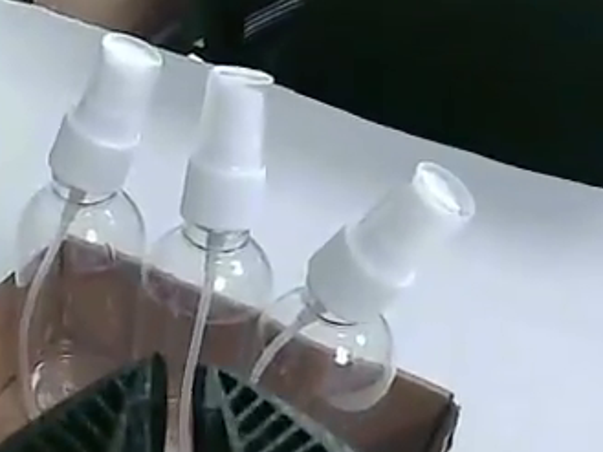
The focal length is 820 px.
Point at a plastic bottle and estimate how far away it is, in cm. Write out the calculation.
Position in the image: (213, 253)
Edge pixels: (153, 249), (271, 288)
Apparent span = sqrt((271 - 153)^2 + (288 - 249)^2) = 124 px
Actual span: about 3.8 cm
Depth = focal length * actual span / apparent span = 820 * 3.8 / 124 = 25.1 cm
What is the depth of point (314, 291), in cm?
22.0
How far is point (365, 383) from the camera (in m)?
0.23
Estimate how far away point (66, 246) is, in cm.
25.7
